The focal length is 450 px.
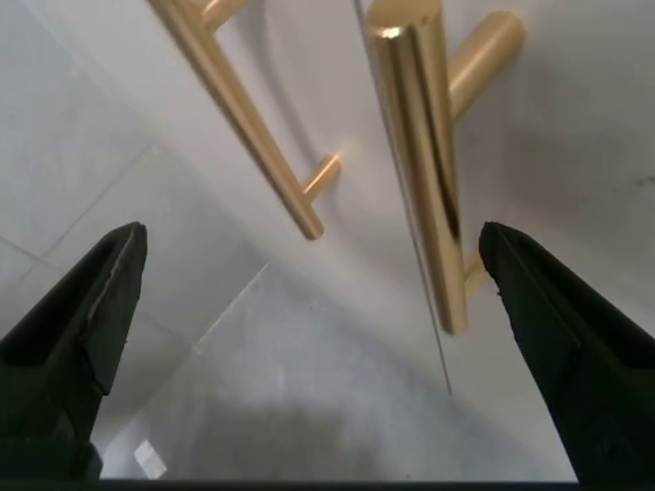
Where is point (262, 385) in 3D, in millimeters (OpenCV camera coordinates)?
(-121, 259, 814)

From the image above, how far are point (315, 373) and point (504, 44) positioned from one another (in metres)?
0.717

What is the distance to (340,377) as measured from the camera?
768 millimetres

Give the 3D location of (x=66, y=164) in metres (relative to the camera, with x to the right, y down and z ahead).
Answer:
(-0.321, -0.100, 0.516)

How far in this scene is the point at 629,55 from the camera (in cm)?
12.0

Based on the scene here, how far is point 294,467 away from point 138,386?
0.339m

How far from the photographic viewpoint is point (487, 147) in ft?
0.583

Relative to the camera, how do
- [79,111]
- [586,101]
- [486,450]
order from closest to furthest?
[586,101] < [79,111] < [486,450]

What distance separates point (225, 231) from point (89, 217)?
0.237 metres

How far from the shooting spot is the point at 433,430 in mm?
694

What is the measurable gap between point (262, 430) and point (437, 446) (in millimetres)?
298

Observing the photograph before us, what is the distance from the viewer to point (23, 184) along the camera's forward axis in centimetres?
49.4

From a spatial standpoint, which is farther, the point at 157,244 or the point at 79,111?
the point at 157,244

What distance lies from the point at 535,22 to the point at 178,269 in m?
0.687

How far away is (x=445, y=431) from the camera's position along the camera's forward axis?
68.9 cm

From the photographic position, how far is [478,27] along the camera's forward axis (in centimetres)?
13.4

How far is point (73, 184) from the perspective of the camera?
53.4cm

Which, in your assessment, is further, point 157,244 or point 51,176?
point 157,244

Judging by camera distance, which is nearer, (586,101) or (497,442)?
(586,101)

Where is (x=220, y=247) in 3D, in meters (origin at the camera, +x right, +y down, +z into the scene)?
(-0.190, 0.004, 0.771)

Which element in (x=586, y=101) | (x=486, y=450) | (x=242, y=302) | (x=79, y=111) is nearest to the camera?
(x=586, y=101)

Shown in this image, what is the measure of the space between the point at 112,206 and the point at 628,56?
599mm

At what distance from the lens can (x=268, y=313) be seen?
0.858m
